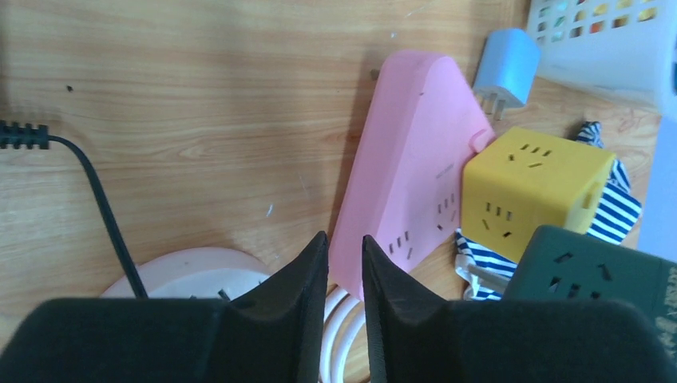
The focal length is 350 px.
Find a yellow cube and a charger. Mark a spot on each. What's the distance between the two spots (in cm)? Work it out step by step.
Yellow cube: pixel (534, 177), depth ≈ 18.0 cm
Charger: pixel (511, 56), depth ≈ 23.7 cm
Difference in the image plane ≈ 8.8 cm
Depth difference = 23.7 - 18.0 = 5.7 cm
Total distance = √(difference in the image plane² + depth difference²) = √(8.8² + 5.7²) = 10.5 cm
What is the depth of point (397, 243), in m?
0.188
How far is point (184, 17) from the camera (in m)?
0.140
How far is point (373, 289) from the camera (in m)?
0.090
